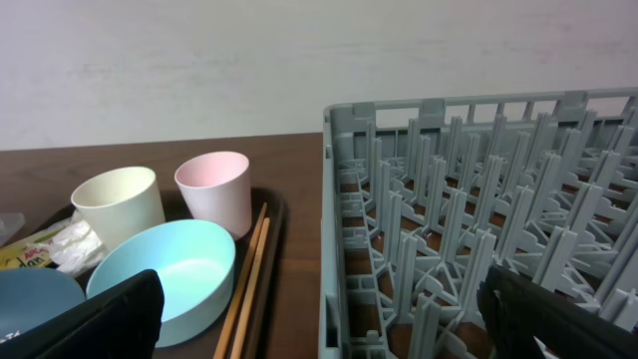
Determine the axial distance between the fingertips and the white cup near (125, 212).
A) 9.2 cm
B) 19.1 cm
B)
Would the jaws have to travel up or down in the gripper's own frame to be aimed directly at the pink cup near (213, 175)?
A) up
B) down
B)
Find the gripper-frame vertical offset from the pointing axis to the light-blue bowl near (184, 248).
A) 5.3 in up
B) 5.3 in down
B)
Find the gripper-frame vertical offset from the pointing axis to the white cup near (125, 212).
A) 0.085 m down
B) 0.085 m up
A)
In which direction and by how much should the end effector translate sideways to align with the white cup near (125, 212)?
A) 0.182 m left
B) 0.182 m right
A)
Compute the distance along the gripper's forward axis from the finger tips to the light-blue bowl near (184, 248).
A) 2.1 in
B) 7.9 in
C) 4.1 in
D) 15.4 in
B)
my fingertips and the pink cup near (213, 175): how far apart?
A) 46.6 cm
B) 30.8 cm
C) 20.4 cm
B)
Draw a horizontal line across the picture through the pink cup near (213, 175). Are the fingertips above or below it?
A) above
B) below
B)
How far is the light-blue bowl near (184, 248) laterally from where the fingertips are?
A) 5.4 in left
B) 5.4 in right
A)
